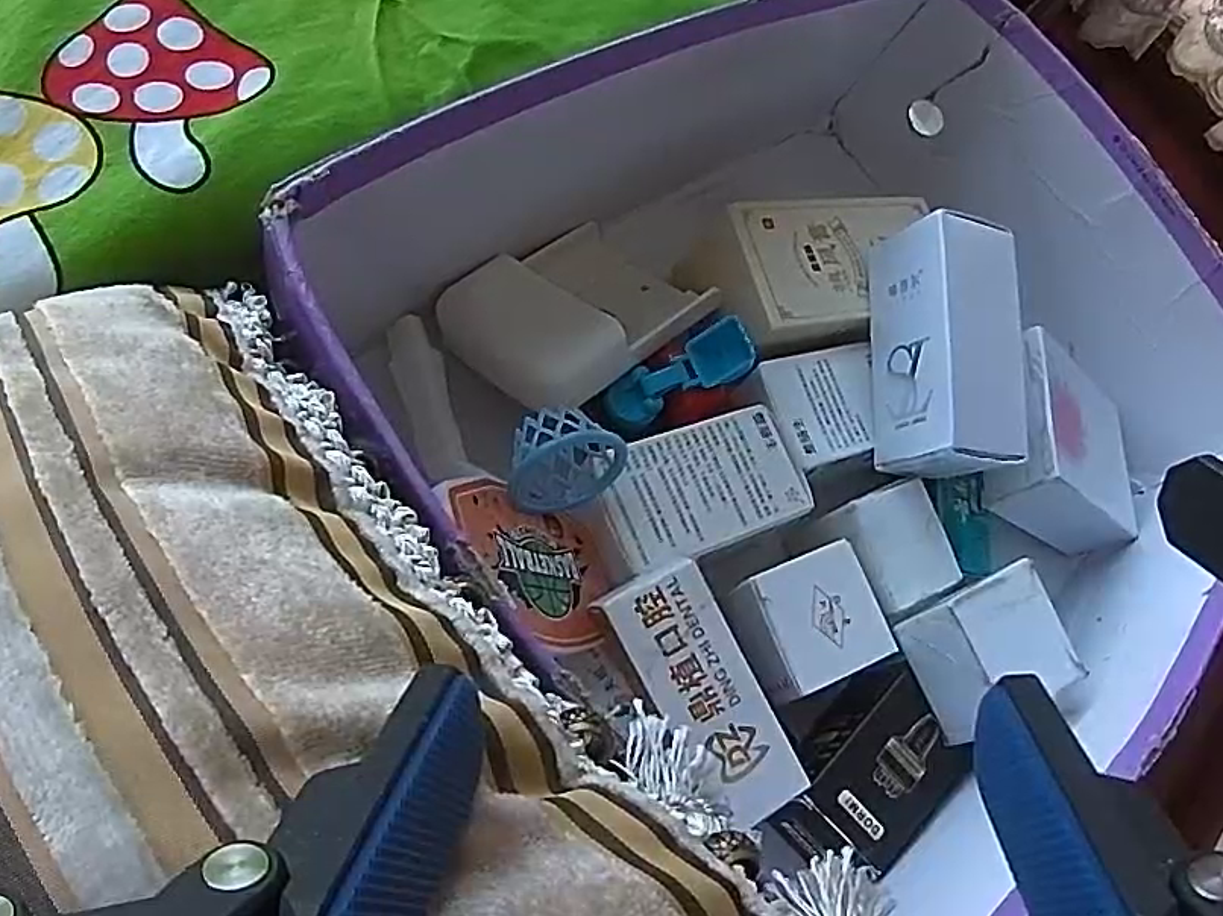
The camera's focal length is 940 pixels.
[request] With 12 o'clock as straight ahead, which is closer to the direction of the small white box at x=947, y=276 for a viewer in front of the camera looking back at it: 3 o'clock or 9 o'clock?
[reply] 9 o'clock
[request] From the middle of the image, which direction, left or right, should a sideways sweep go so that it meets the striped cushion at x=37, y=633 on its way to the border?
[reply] left
